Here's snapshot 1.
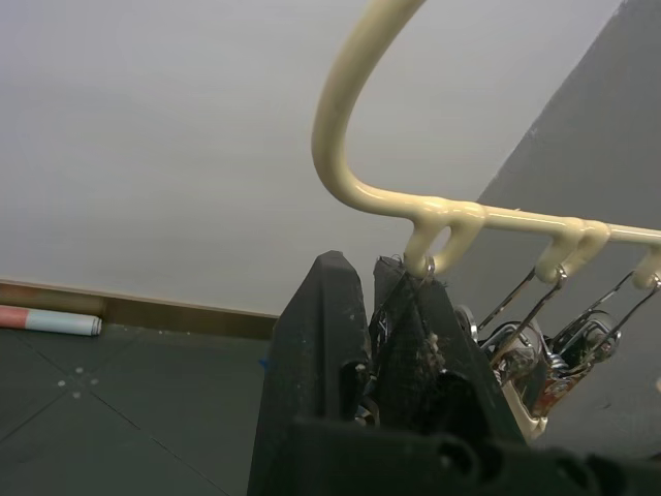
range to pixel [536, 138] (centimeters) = 75.8
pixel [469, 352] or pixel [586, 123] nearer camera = pixel [469, 352]
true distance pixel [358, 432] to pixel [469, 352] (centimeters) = 2.6
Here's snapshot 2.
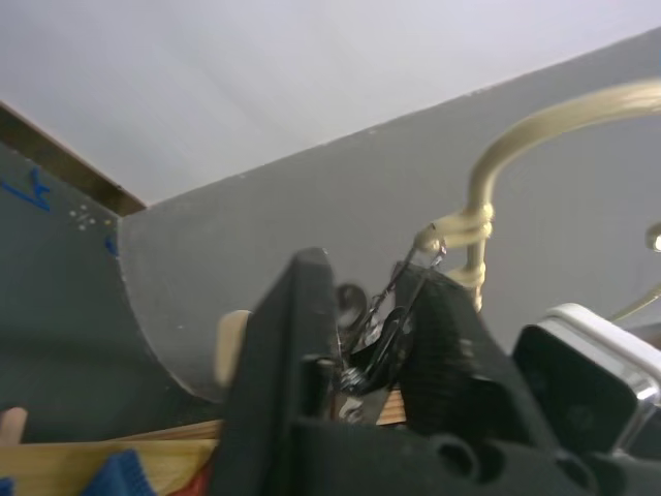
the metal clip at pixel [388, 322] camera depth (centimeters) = 8.5
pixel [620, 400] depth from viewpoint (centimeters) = 10.6
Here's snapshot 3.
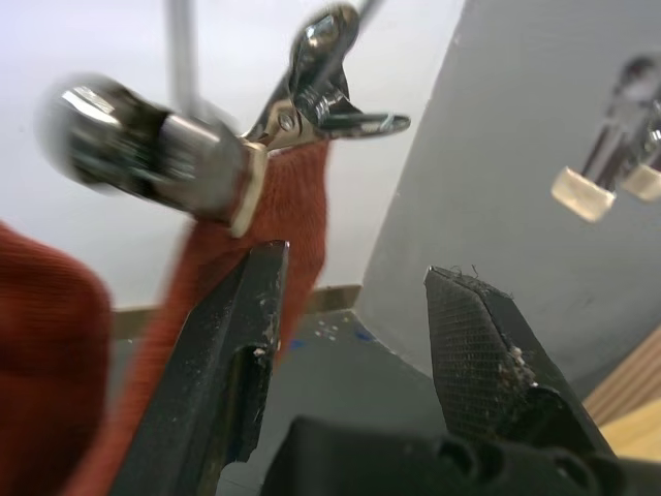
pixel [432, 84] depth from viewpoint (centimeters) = 80.7
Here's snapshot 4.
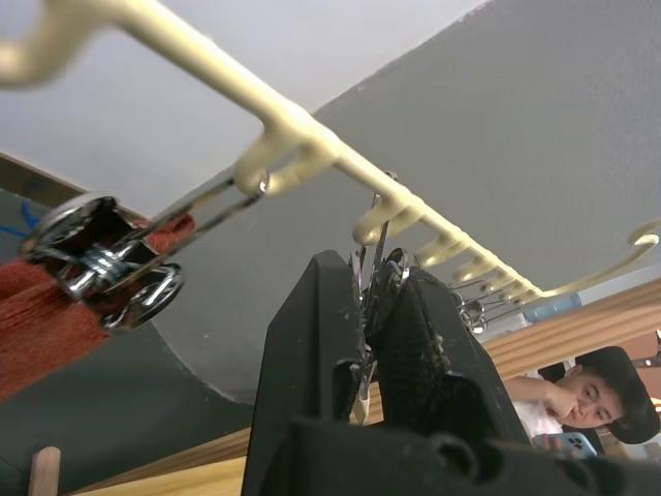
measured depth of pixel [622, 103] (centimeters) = 60.0
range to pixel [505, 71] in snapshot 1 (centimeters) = 67.5
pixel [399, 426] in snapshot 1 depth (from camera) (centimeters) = 6.7
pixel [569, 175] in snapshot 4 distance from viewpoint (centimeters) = 62.8
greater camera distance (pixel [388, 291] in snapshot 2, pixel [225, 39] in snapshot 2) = pixel [225, 39] in snapshot 2
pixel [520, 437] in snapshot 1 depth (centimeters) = 6.2
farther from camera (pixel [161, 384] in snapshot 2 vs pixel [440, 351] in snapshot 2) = pixel [161, 384] in snapshot 2
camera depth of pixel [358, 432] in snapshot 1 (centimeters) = 5.1
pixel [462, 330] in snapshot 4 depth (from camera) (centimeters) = 7.2
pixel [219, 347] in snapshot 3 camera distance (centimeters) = 6.4
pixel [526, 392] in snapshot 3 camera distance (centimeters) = 6.3
